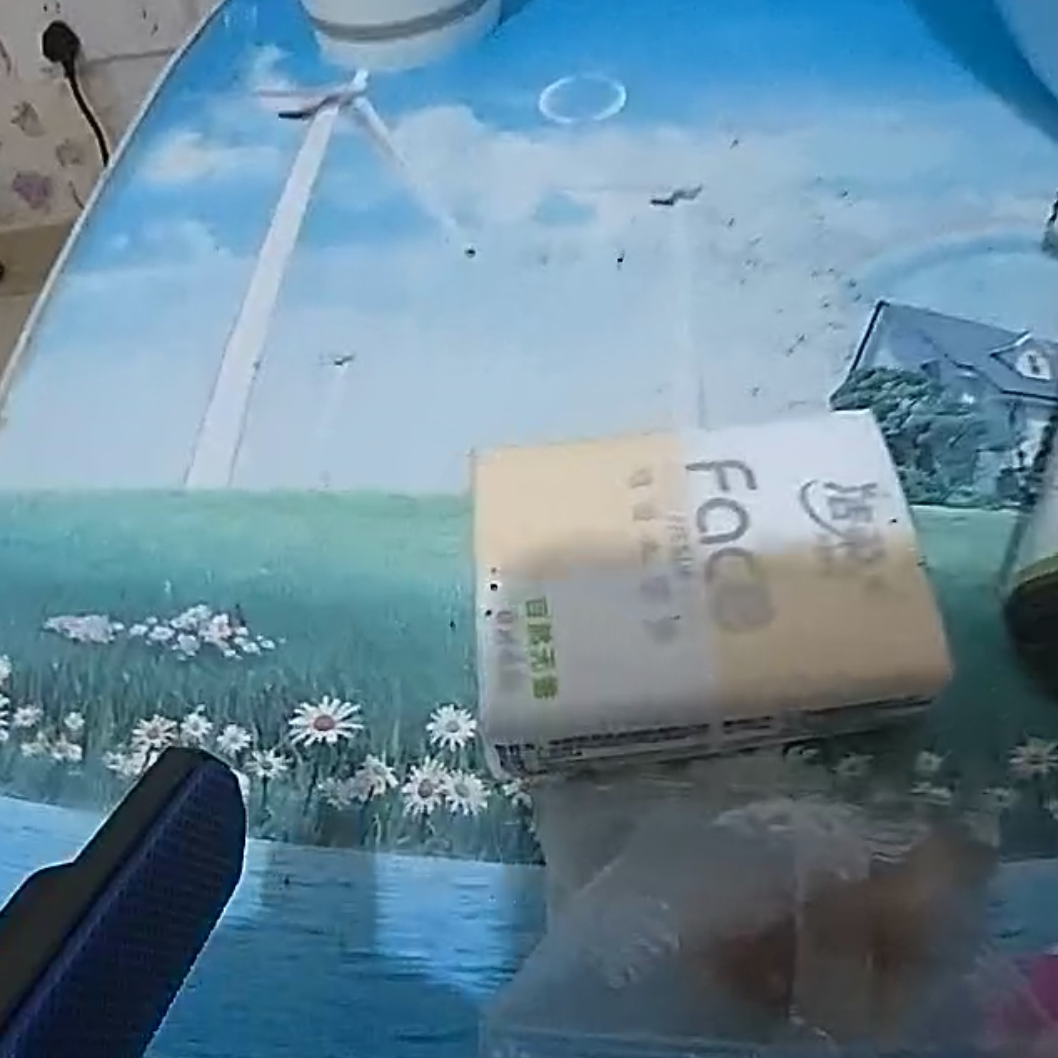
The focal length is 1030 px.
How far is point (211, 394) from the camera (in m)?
0.185
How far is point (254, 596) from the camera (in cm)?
16.0
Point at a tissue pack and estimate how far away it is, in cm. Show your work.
Position in the image: (703, 604)
Endpoints: (478, 616), (922, 565)
Apparent size = sqrt((922 - 478)^2 + (616 - 565)^2) = 447 px
Real size: about 6.1 cm
Distance = focal length * real size / apparent size = 1030 * 6.1 / 447 = 14.1 cm
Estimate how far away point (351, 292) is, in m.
0.200
